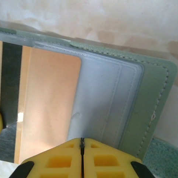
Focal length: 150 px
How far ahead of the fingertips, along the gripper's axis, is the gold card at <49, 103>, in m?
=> Close to 0.011 m.
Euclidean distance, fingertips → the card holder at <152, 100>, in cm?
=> roughly 5.1 cm
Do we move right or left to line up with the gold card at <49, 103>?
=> It's left for the gold card at <49, 103>.
